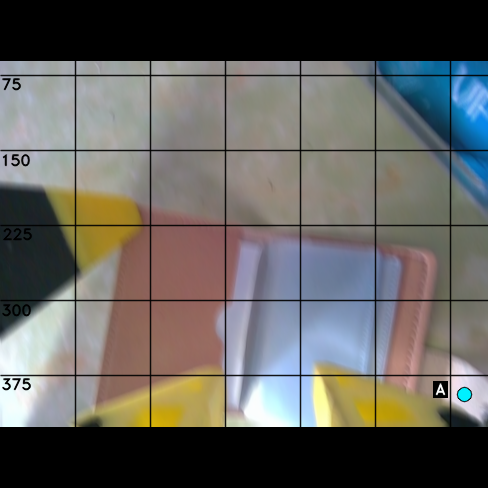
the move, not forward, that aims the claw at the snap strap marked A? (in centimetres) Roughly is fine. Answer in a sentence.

The end effector points straight at the snap strap marked A after shifting 8 centimetres to the right and 3 centimetres down.

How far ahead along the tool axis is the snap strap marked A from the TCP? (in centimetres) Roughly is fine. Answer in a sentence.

Projected onto the approach axis, the distance from the fingertips to the snap strap marked A comes to 2 centimetres.

